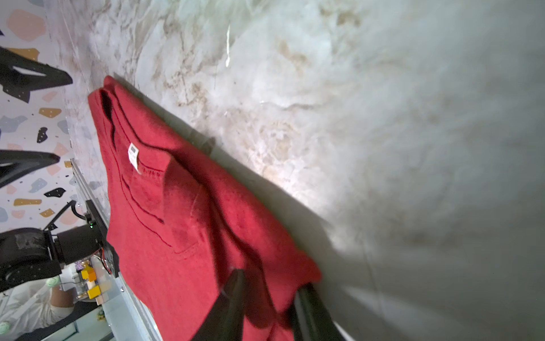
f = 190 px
- depth of the point at (423, 287): 6.3 centimeters
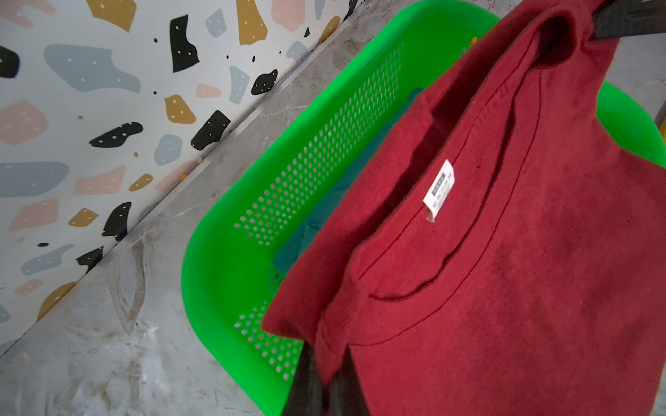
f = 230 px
- depth of the point at (207, 379): 23.6 centimeters
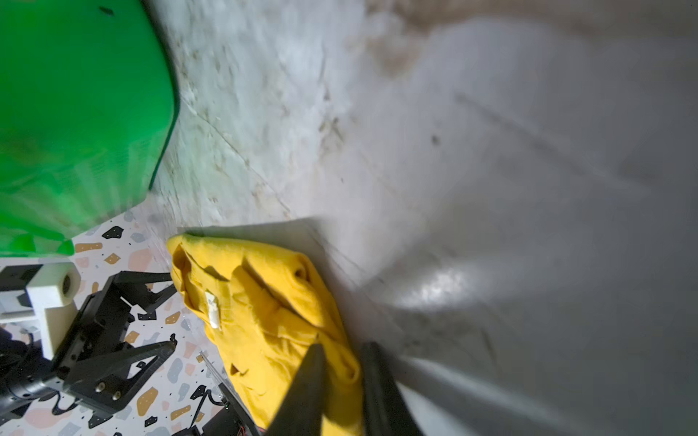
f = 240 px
- depth of the point at (413, 43): 4.8 centimeters
